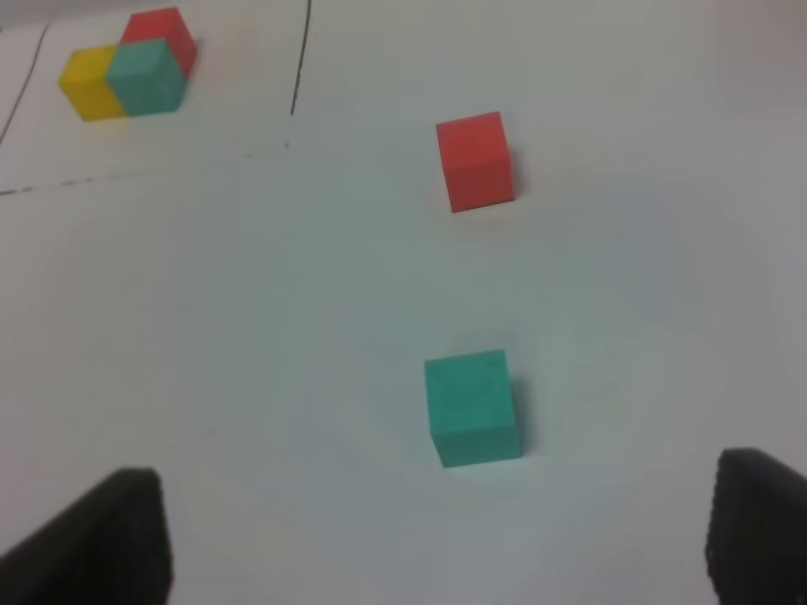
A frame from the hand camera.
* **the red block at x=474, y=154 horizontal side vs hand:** right
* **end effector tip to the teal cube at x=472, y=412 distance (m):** 0.230
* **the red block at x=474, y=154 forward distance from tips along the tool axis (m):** 0.350
